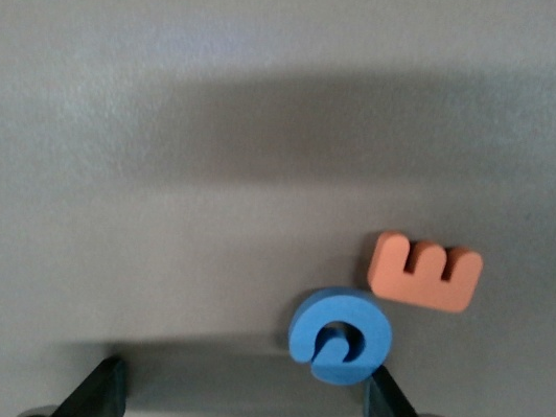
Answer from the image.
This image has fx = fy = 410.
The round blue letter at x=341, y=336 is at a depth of 13 centimetres.
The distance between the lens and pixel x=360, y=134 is 13 centimetres.
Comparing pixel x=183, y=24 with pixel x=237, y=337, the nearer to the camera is pixel x=183, y=24.
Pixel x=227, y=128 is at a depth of 13 centimetres.
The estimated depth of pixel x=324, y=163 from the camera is 13 centimetres.
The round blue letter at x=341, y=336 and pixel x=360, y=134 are 7 centimetres apart.
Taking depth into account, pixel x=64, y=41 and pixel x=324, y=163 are 9 centimetres apart.
